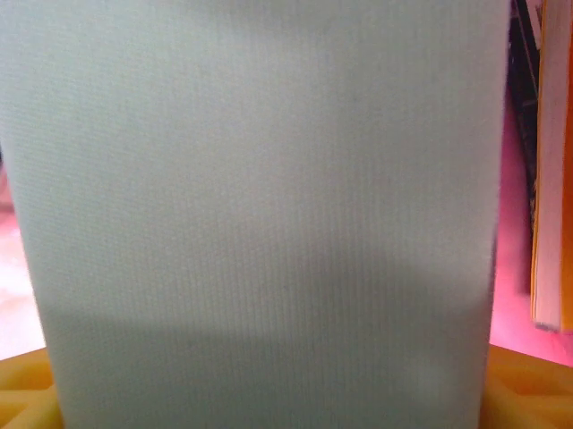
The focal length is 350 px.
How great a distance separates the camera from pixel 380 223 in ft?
0.186

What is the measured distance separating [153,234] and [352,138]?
0.036 meters

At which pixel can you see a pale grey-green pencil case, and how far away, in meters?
[269, 214], 0.058 meters

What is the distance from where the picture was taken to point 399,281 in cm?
5.8

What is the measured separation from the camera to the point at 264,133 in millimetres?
56

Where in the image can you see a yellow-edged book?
(548, 179)

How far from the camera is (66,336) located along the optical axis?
0.061 m

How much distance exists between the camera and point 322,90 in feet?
0.177

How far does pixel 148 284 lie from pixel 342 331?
0.035m

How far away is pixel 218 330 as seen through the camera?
6.2 centimetres

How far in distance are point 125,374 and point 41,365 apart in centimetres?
2.2

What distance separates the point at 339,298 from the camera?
0.195 ft

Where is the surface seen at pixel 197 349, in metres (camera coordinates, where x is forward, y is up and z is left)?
(0.063, -0.024, 0.015)

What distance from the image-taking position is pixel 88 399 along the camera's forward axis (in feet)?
0.200

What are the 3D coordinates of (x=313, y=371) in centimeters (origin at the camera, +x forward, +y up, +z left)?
(6.2, -2.7, -0.6)
